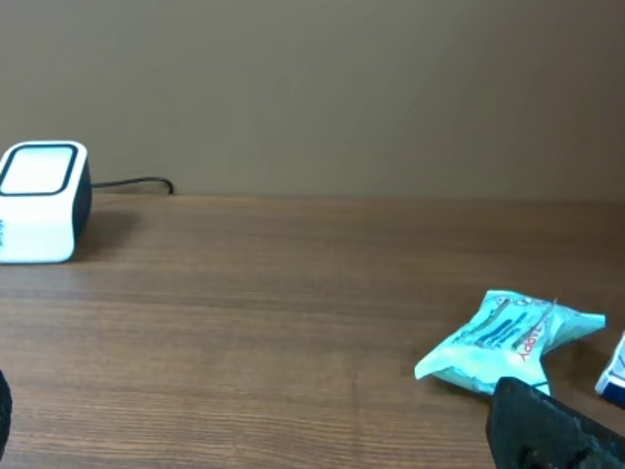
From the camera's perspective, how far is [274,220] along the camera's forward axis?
0.573 m

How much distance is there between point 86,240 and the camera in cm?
50.7

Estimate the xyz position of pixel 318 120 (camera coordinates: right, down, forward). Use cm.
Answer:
(0.6, -13.5, 59.3)

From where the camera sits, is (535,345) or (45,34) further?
(45,34)

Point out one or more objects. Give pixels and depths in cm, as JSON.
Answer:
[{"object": "plain beige wall", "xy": [378, 48], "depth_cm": 55.7}]

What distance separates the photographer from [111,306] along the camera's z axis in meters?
0.413

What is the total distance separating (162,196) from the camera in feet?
2.018

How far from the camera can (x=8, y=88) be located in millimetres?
541

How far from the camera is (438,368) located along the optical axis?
0.353 metres

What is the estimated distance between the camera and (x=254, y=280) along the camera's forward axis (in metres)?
0.465

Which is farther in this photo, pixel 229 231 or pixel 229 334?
pixel 229 231

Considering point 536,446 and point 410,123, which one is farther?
point 410,123

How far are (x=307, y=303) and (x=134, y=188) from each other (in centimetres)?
30.9

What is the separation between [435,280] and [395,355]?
0.390 ft

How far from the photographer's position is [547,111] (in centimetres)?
60.9

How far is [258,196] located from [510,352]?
36.7cm

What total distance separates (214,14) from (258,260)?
272mm

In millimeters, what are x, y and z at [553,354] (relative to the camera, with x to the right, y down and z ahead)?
(181, 91, 407)
